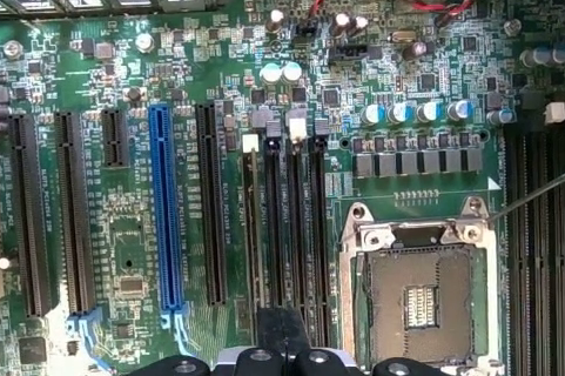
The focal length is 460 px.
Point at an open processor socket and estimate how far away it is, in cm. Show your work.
Position in the image: (414, 295)
Edge pixels: (341, 300), (497, 291)
Size in pixels = sqrt((497 - 341)**2 + (300 - 291)**2) = 156 px
Actual size ~ 7.7 cm
Distance from the camera = focal length * actual size / size in pixels = 460 * 7.7 / 156 = 22.7 cm
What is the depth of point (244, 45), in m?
0.212
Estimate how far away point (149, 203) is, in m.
0.214
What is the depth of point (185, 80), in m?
0.211
